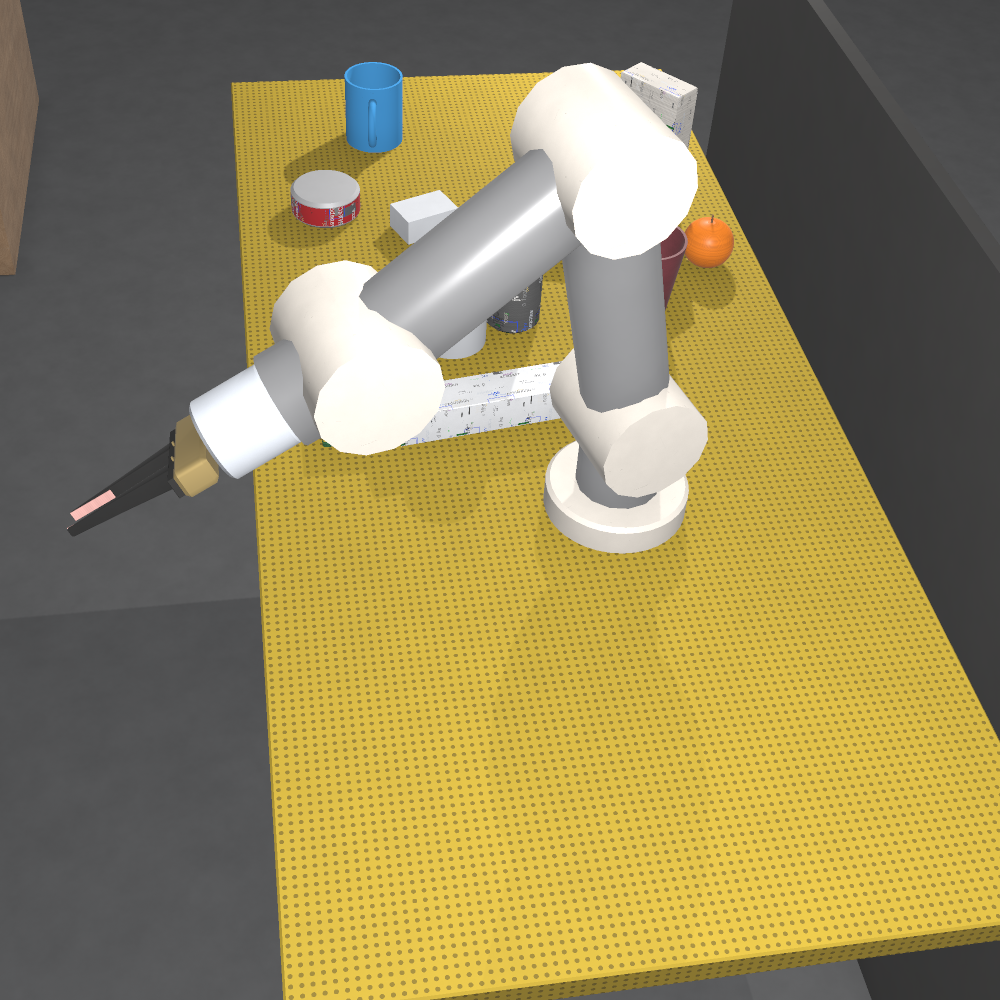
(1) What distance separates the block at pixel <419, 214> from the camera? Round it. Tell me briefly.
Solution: Somewhere near 1.7 meters.
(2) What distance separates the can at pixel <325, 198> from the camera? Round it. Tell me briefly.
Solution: Somewhere near 1.7 meters.
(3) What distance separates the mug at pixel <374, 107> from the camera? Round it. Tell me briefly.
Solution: Somewhere near 1.8 meters.
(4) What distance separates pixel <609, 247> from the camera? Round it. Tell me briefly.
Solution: Somewhere near 1.1 meters.
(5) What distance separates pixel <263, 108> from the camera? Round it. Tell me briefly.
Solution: Somewhere near 1.9 meters.
